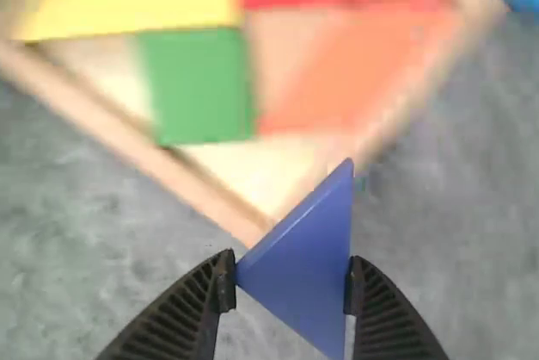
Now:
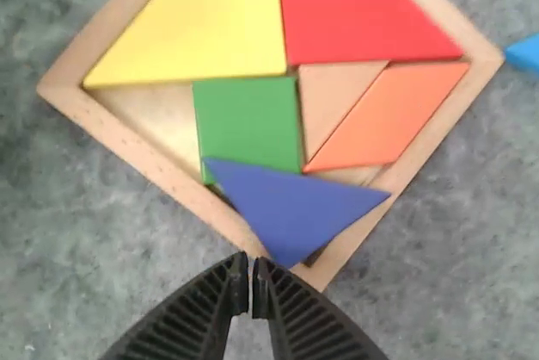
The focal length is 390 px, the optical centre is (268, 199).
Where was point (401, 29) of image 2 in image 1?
out of view
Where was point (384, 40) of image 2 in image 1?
out of view
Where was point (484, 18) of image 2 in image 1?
out of view
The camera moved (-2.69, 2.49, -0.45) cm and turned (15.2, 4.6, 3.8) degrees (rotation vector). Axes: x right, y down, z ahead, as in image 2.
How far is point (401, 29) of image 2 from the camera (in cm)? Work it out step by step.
In image 1: out of view, so can't triangulate
Estimated depth ~ 14.2 cm
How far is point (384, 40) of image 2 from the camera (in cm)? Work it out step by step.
In image 1: out of view, so can't triangulate
Estimated depth ~ 14.2 cm
